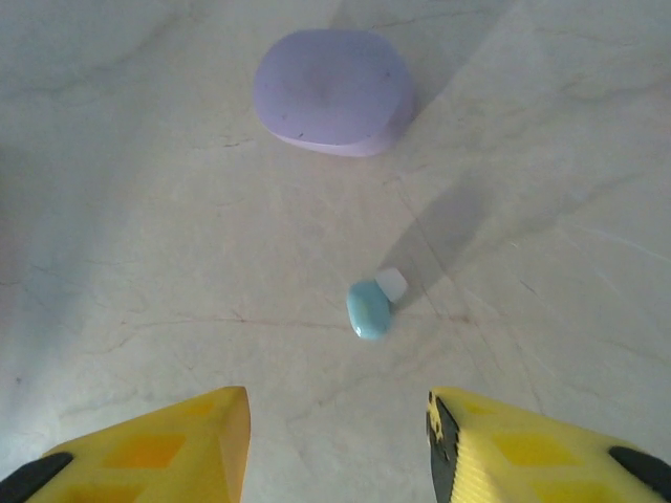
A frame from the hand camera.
In this image, the depth of the loose earbud at (369,309) is roughly 14.8cm.
From the viewpoint of this photo, the closed lavender case at (334,92) is 13.9cm away.
From the lens, the table at (126,263) is about 21.6cm away.
